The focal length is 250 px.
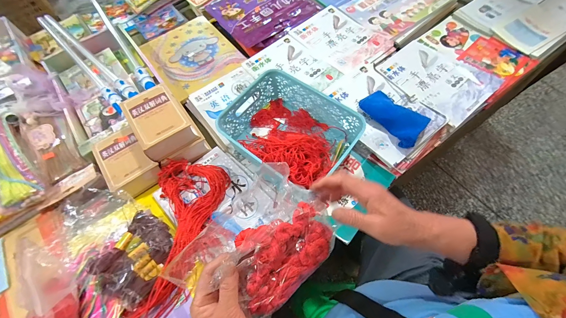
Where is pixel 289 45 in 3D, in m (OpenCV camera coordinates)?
(0.019, -0.344, 0.744)

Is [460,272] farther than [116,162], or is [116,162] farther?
[116,162]

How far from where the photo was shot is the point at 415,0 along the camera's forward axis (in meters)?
0.78

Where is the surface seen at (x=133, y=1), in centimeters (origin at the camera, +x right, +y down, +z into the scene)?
(-53.3, -56.2, 87.8)

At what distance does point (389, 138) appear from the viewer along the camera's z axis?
551 mm

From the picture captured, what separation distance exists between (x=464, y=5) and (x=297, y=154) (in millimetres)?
750

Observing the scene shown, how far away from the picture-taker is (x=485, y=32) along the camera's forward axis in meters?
0.71

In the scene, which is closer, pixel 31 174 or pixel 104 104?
pixel 31 174

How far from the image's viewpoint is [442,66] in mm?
655

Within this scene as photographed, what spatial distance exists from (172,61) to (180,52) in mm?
40

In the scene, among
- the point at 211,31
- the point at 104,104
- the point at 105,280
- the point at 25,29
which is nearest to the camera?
the point at 105,280

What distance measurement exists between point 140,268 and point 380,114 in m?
0.58

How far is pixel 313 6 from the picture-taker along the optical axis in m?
0.82

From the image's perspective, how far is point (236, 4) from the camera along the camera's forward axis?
839mm

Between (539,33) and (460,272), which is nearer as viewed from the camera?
(460,272)

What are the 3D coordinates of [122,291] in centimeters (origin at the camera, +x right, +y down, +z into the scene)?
(-27.2, 22.4, 41.6)

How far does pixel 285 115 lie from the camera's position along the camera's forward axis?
2.076ft

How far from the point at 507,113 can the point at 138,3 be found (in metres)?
1.71

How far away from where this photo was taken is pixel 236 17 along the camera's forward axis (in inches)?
32.11

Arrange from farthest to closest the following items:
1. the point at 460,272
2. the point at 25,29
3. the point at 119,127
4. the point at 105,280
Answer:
the point at 25,29
the point at 119,127
the point at 105,280
the point at 460,272

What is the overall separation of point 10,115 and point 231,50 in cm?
60.7

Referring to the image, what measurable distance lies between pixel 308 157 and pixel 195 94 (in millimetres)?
389

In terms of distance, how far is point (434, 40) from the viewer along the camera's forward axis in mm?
734
